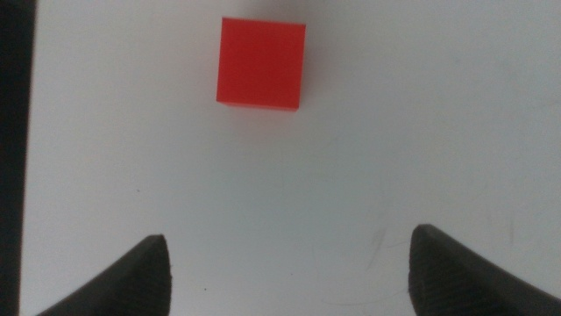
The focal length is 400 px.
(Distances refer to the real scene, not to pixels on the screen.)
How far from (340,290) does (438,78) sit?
16.9 cm

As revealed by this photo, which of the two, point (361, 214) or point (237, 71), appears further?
point (361, 214)

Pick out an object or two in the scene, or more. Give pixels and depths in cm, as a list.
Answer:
- red cube (261, 61): 22.7 cm
- dark strip (13, 158): 28.4 cm

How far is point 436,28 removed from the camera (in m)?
0.29

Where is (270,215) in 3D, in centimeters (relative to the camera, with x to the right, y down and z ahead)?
(-1.0, 4.0, 28.8)

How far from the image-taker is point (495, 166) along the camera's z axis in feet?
0.94

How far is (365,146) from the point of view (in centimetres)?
28.9

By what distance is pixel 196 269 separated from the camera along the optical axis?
0.29m

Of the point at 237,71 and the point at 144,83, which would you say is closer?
the point at 237,71

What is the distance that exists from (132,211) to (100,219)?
0.02m

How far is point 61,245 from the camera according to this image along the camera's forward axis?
286 millimetres

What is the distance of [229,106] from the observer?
28.3 centimetres

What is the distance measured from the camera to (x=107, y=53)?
281 millimetres

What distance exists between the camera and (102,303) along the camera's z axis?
0.261 ft

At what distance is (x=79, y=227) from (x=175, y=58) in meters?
0.14

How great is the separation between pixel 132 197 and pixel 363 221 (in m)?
0.17

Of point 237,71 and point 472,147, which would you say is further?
point 472,147

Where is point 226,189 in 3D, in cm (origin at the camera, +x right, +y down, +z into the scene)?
(-4.2, 2.1, 28.6)
